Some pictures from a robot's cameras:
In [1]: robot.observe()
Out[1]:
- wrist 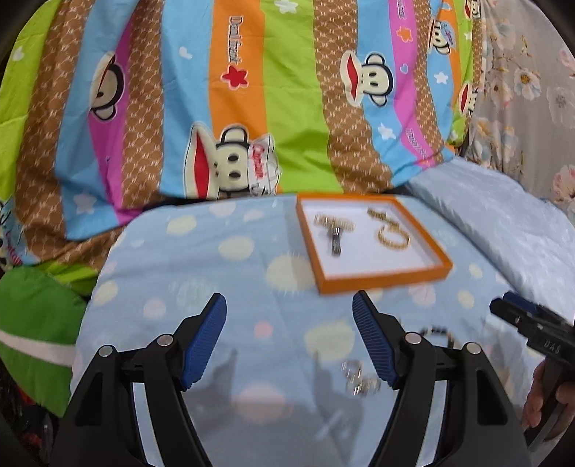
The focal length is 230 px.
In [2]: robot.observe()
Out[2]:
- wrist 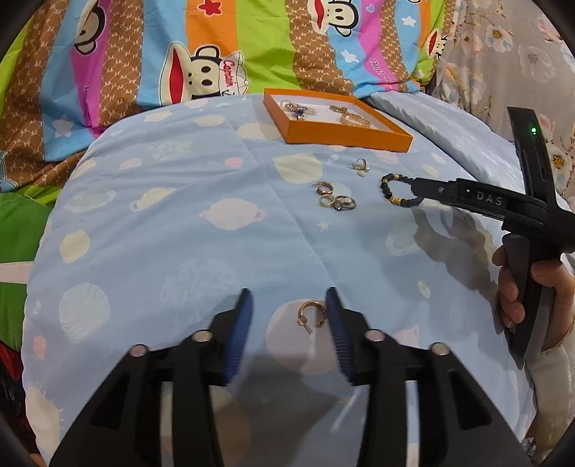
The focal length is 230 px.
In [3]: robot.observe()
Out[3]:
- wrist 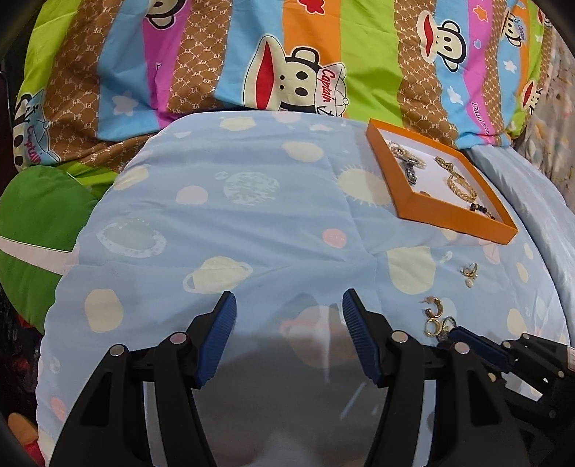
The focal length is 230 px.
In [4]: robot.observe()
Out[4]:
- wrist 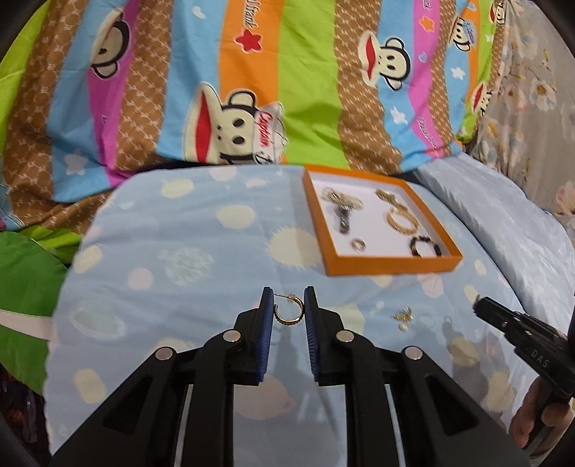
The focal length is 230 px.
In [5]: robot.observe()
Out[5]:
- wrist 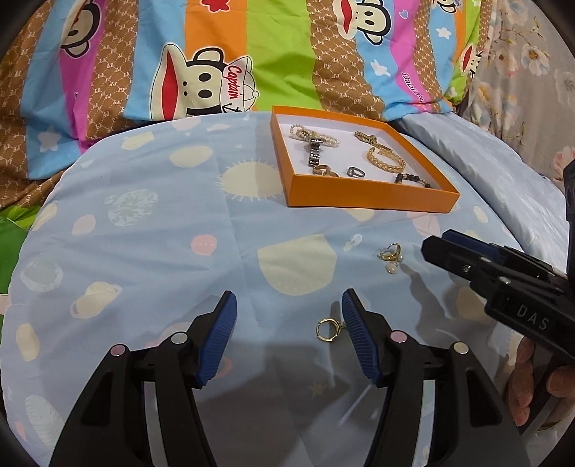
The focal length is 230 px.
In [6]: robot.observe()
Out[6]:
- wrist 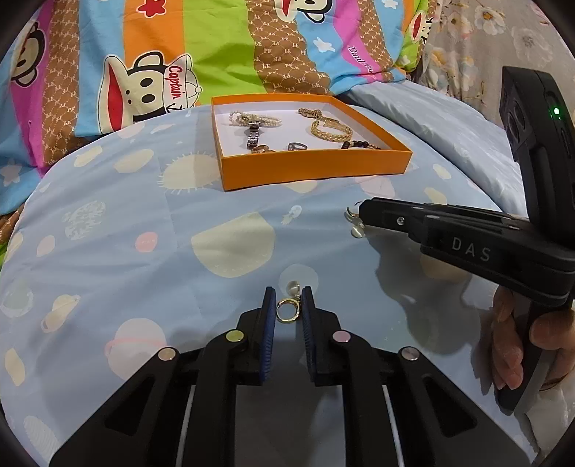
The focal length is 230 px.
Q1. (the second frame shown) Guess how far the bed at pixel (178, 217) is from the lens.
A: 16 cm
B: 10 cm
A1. A

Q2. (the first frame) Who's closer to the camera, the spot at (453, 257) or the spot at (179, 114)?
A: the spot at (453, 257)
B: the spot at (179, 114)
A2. A

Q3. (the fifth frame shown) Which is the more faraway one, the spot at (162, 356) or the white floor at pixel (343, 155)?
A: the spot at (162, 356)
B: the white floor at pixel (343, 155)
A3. B

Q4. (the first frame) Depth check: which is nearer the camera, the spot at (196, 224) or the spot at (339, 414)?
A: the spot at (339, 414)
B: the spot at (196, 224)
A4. A

